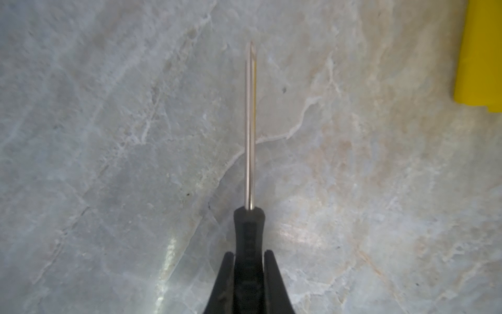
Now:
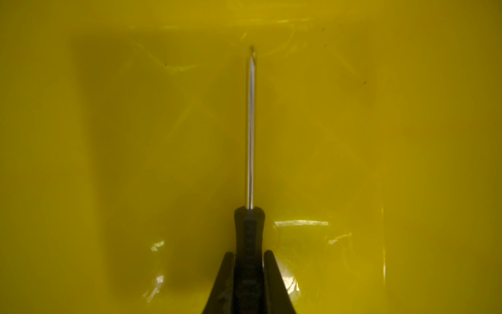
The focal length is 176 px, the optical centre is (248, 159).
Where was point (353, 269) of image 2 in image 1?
out of view
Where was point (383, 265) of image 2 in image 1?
out of view
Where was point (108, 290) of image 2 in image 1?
out of view
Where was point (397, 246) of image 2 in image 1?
out of view
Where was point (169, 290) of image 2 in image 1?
out of view
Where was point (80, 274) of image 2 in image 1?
out of view
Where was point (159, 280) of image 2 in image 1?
out of view
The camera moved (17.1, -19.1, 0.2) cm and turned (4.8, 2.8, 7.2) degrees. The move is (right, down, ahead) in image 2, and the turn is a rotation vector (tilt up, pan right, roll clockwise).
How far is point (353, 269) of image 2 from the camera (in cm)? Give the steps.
In image 1: out of view, so can't triangulate
Estimated depth ≈ 11.2 cm
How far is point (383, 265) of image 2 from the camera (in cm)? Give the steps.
In image 1: out of view, so can't triangulate
Estimated depth ≈ 10.7 cm
